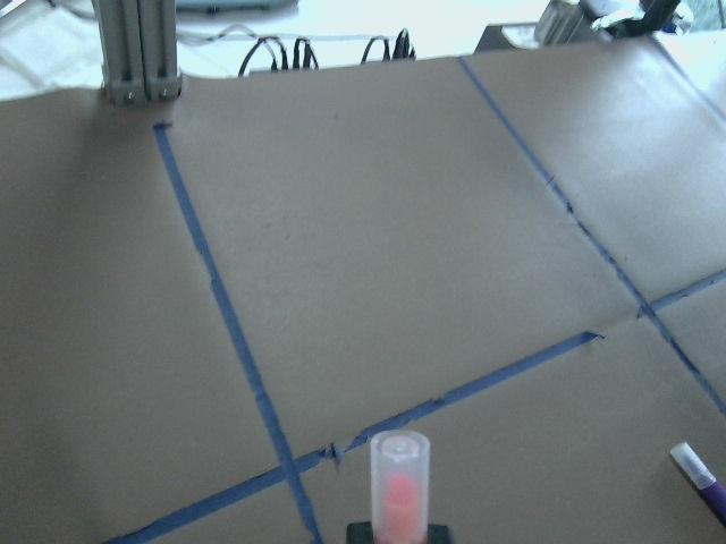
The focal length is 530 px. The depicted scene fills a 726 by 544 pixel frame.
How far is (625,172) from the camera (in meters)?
0.70

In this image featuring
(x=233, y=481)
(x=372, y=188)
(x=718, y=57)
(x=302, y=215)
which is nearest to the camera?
(x=233, y=481)

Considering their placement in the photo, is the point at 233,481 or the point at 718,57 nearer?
the point at 233,481

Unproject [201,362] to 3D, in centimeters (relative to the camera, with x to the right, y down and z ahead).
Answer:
(-12.4, 6.7, 40.5)

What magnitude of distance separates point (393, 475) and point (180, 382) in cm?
27.5

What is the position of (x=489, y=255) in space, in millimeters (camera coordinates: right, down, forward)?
(131, -20, 549)

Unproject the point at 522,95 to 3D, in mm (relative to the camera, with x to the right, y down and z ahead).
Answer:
(228, -258, 757)

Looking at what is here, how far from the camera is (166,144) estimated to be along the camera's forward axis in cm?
53.0

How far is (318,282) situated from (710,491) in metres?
0.38

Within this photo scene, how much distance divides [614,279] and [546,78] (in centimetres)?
38.3

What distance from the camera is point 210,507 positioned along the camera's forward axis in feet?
1.13

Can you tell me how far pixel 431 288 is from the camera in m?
0.50

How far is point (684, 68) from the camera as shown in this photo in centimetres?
95.3

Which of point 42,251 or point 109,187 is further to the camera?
point 109,187

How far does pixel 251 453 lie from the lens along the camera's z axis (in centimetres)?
37.2

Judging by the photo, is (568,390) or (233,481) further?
(568,390)

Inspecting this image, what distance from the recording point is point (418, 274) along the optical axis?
1.674 feet

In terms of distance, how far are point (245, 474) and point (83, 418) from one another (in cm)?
11.7

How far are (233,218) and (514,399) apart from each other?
30.1 centimetres

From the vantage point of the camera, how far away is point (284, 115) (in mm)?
604

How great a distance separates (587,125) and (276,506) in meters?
0.66

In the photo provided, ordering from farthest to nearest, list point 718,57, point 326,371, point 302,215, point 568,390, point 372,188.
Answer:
point 718,57, point 372,188, point 302,215, point 568,390, point 326,371

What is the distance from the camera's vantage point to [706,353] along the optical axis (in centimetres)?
53.9
